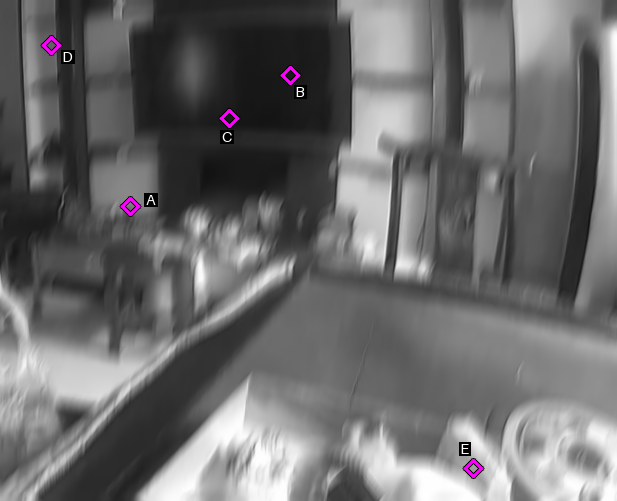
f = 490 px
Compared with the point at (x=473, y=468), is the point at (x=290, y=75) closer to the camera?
No.
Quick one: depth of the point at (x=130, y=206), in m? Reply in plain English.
Looking through the camera, the point at (x=130, y=206) is about 2.86 m away.
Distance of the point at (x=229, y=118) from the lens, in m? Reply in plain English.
From where the picture was taken, the point at (x=229, y=118) is about 2.54 m away.
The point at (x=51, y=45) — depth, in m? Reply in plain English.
Seen from the camera, the point at (x=51, y=45) lies at a depth of 2.61 m.
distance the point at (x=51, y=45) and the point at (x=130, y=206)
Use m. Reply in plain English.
In the real scene, the point at (x=51, y=45) and the point at (x=130, y=206) are separated by 1.20 m, point to point.
